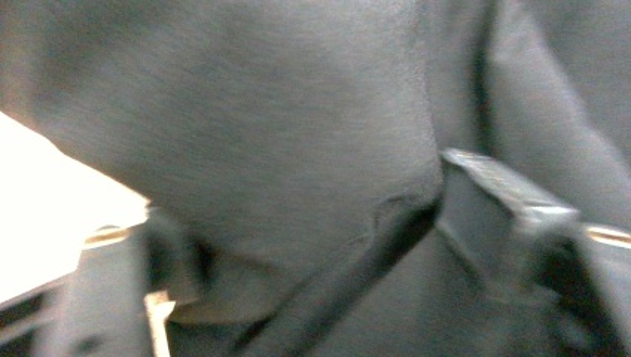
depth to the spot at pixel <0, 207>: 103 millimetres
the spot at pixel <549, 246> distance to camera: 75 millimetres
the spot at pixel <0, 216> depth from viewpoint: 102 millimetres
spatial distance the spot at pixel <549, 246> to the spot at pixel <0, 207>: 158 millimetres
